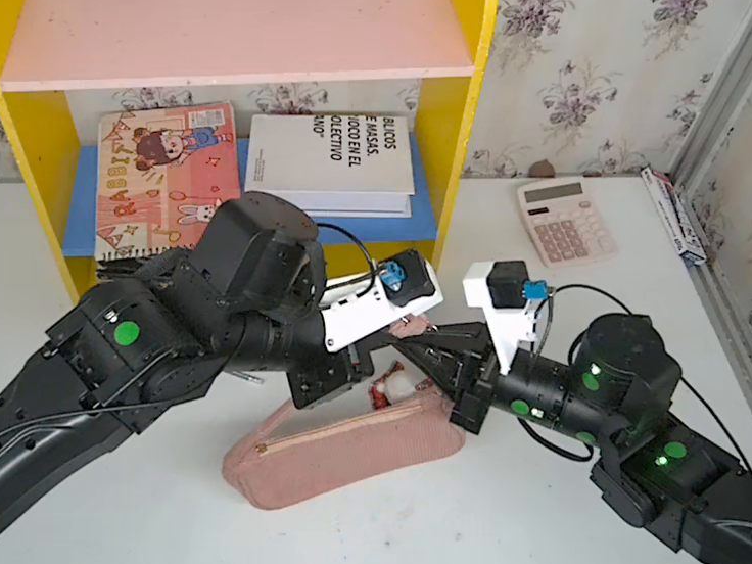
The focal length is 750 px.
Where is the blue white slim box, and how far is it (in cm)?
(673, 206), 120.0 cm
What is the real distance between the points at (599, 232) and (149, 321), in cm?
89.2
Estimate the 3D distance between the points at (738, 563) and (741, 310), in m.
0.720
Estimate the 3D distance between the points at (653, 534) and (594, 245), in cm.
62.1
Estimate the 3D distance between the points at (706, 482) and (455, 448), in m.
0.293
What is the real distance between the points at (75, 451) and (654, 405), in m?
0.409
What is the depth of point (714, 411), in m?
0.601
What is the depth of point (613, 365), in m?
0.548
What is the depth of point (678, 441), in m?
0.583
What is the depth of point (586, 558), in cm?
85.4
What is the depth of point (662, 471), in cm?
56.4
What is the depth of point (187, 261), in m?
0.477
